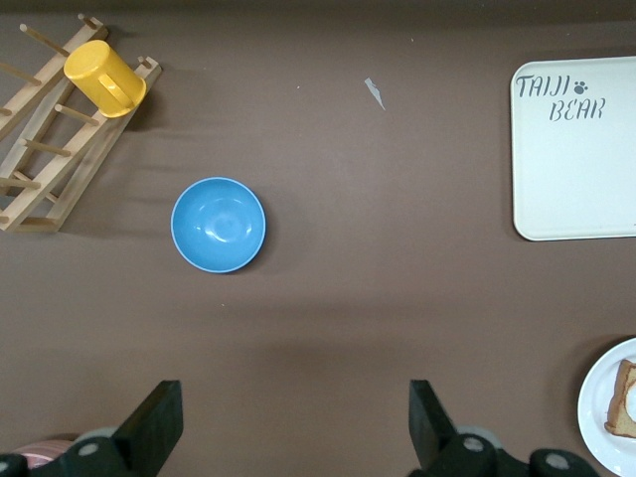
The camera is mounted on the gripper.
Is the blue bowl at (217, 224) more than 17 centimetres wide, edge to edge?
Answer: No.
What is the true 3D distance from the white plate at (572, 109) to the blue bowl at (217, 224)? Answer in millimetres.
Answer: 554 millimetres.
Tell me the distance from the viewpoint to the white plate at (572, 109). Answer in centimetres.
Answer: 56.4 centimetres.
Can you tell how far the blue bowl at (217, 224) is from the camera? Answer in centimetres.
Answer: 57.6 centimetres.
